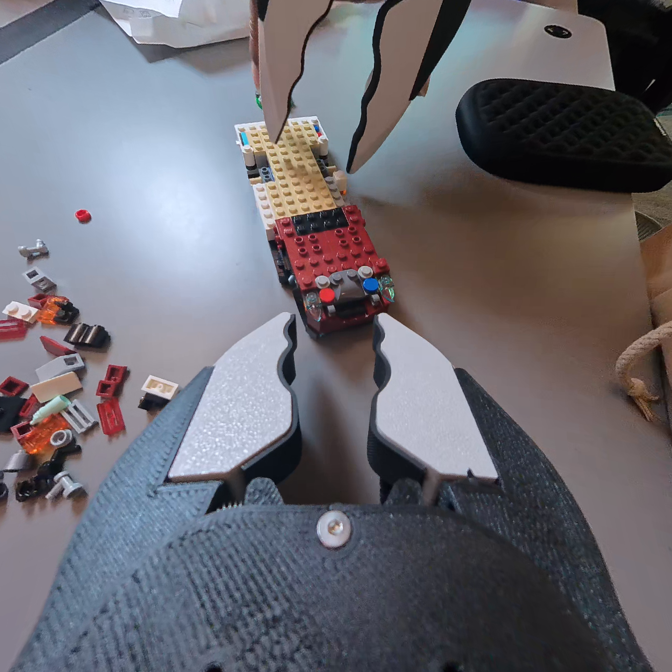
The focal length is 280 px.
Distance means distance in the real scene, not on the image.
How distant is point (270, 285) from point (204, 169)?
0.119 metres

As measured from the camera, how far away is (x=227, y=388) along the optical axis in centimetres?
8.4

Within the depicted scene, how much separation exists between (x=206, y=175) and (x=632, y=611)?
0.343 meters

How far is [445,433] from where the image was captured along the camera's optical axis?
0.235 feet

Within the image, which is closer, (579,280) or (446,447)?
(446,447)

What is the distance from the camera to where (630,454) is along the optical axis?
0.489ft

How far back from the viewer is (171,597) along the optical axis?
42 millimetres

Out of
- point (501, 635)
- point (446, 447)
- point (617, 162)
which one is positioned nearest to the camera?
point (501, 635)

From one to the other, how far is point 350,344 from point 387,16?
168 mm

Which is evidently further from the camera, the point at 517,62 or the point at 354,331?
the point at 517,62

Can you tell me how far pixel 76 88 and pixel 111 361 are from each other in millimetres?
273

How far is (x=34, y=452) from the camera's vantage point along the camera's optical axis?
0.421ft

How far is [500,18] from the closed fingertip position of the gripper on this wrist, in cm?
51.8

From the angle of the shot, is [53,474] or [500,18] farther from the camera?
[500,18]

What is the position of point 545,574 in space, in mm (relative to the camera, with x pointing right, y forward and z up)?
(35, 47, -40)

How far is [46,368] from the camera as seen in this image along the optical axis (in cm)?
14.0

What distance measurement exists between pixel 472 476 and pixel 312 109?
1.030 feet

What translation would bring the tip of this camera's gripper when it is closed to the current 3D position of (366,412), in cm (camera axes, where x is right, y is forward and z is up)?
(1.7, 0.5, -4.9)

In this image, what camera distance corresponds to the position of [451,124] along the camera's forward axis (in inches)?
10.41

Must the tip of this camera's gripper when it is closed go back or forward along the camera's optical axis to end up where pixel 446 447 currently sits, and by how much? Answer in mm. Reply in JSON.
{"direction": "back", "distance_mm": 76}

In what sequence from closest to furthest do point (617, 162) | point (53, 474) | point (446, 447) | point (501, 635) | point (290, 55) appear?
point (501, 635) < point (446, 447) < point (53, 474) < point (290, 55) < point (617, 162)

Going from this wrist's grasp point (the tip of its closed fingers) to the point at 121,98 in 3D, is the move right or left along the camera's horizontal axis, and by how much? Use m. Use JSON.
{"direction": "left", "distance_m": 0.187}

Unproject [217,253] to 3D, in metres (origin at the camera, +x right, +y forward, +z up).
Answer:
(-0.078, 0.185, 0.054)

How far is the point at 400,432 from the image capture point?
72 millimetres

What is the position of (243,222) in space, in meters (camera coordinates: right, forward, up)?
(-0.065, 0.198, 0.080)

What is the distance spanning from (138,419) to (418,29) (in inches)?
9.64

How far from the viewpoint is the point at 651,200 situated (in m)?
1.442
